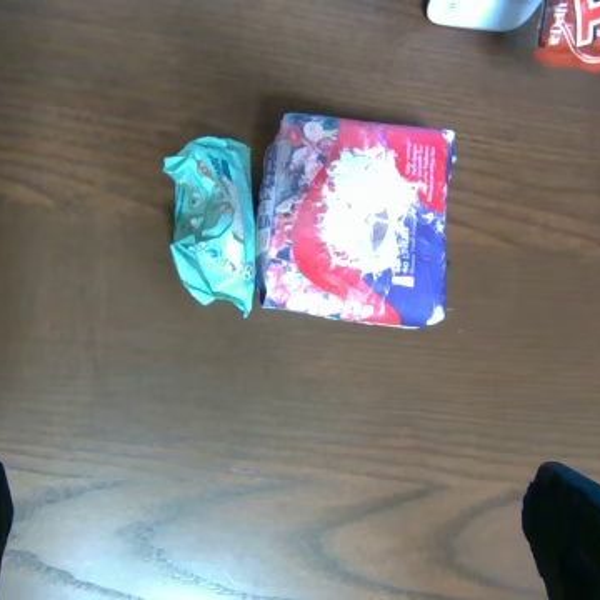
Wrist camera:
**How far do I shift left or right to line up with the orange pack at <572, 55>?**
right: 222 mm

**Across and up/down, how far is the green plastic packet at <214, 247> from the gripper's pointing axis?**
left: 32 mm, then down: 50 mm

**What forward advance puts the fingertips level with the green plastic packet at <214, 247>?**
roughly 254 mm

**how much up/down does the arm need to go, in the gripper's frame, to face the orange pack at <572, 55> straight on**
up: 61 mm

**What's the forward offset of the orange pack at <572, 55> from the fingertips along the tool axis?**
roughly 355 mm

